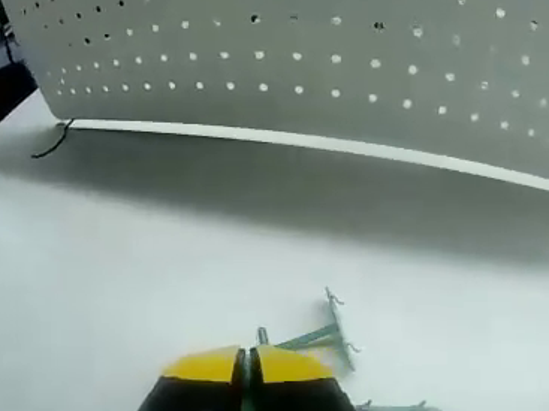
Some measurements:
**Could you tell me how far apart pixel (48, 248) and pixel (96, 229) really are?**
Just about 0.046 m.

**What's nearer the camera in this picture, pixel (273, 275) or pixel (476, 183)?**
It looks like pixel (273, 275) is nearer.

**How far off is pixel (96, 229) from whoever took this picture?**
The depth is 0.206 m.

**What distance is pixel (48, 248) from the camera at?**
About 0.195 m from the camera.

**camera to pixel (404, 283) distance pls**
Roughly 0.166 m.

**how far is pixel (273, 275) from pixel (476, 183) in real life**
That's roughly 0.171 m.

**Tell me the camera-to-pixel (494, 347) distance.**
The camera is 0.132 m from pixel (494, 347).

